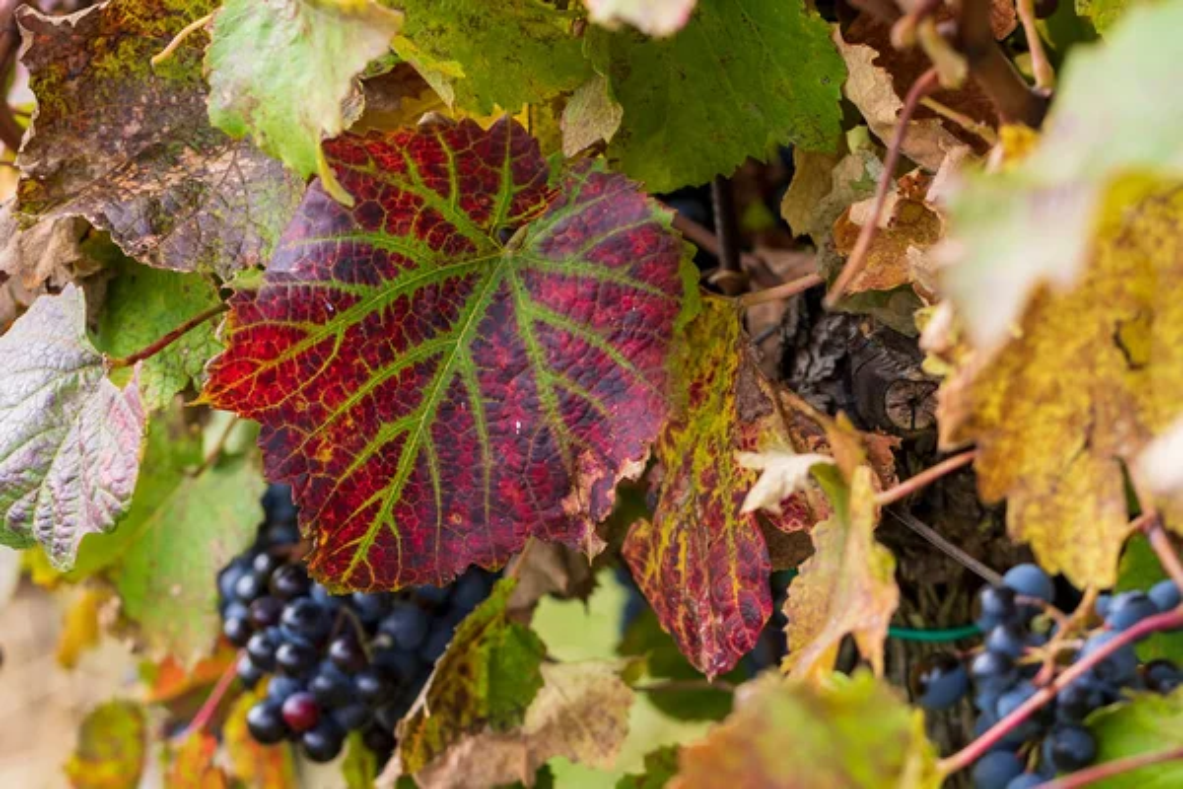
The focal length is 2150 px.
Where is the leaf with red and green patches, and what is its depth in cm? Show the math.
Pixel: (456, 354)
Edge pixels: (306, 527), (610, 176)
Size in pixels = √((610 − 306)² + (527 − 176)²) = 464 px
Real size ≈ 12.2 cm
Distance = focal length × real size ÷ size in pixels = 2150 × 12.2 ÷ 464 = 56.5 cm
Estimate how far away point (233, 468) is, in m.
0.766
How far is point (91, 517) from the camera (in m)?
0.582
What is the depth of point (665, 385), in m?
0.556
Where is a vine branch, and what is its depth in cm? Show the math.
Pixel: (884, 186)
Edge pixels: (831, 306), (933, 68)
Size in pixels = √((933 − 831)² + (306 − 68)²) = 259 px
Real size ≈ 5.5 cm
Distance = focal length × real size ÷ size in pixels = 2150 × 5.5 ÷ 259 = 45.7 cm
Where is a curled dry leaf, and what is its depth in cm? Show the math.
Pixel: (710, 494)
Edge pixels: (702, 671), (726, 304)
Size in pixels = √((726 − 702)² + (671 − 304)²) = 368 px
Real size ≈ 10.0 cm
Distance = focal length × real size ÷ size in pixels = 2150 × 10.0 ÷ 368 = 58.4 cm
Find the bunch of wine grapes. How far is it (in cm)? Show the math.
Pixel: (332, 644)
Edge pixels: (219, 594), (424, 681)
Size in pixels = √((424 − 219)² + (681 − 594)²) = 223 px
Real size ≈ 7.6 cm
Distance = focal length × real size ÷ size in pixels = 2150 × 7.6 ÷ 223 = 73.3 cm
